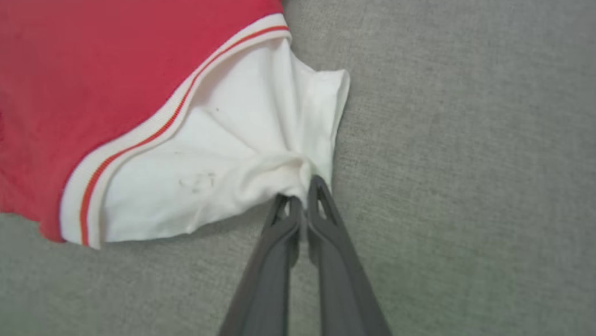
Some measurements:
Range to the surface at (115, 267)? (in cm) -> 12.9 centimeters.
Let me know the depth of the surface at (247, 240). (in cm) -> 12.7 centimeters.
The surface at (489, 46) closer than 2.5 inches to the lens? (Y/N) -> N.
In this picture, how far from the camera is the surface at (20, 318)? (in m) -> 0.126 meters.
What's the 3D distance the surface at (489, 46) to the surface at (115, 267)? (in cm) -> 23.5 centimeters.
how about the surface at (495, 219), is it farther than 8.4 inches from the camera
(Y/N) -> N.
